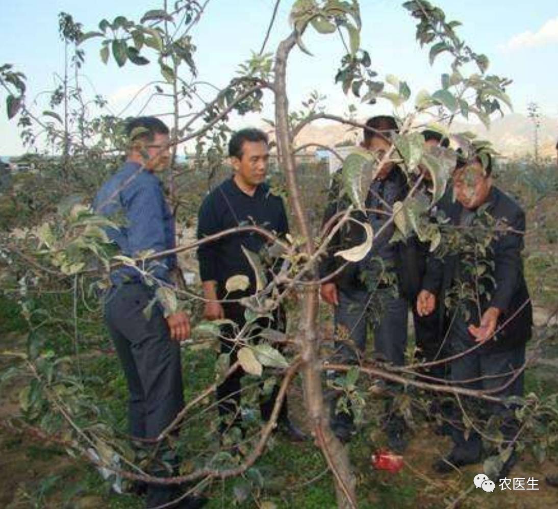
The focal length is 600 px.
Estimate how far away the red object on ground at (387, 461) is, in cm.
318.4
